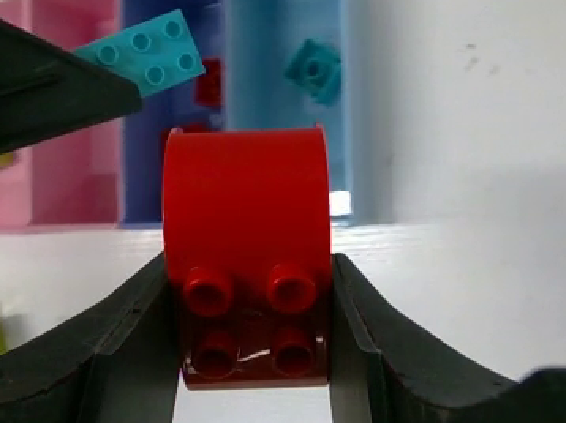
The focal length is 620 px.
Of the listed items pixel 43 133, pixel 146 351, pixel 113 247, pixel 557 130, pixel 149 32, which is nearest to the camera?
pixel 146 351

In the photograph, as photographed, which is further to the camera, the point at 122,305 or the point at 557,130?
the point at 557,130

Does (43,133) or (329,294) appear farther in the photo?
(43,133)

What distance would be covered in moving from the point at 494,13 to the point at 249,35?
0.16 meters

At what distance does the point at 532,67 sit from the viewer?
0.38 metres

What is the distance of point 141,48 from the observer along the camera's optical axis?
279 mm

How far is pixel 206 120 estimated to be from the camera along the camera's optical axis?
44.6 centimetres

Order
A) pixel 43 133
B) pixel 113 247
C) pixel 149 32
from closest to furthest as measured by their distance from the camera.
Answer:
pixel 43 133 → pixel 149 32 → pixel 113 247

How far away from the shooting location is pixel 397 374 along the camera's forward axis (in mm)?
77

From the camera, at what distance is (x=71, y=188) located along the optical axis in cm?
45.7

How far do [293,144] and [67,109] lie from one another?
17.3 cm

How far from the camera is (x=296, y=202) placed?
116 millimetres

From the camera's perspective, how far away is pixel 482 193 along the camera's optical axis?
1.283 ft

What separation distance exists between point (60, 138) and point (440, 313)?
291 millimetres

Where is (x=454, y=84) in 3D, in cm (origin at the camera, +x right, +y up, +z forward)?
(11.1, 8.2, 39.7)

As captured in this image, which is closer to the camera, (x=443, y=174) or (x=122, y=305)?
(x=122, y=305)

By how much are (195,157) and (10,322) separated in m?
0.45

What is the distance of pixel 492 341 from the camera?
388mm

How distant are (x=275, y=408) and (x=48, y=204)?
212mm

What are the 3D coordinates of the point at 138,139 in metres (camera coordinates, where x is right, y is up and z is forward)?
(-0.095, 0.048, 0.407)

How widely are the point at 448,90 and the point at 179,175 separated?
31.8cm

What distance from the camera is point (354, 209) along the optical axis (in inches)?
14.00

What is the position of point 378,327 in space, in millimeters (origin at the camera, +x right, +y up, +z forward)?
(15, -18, 97)
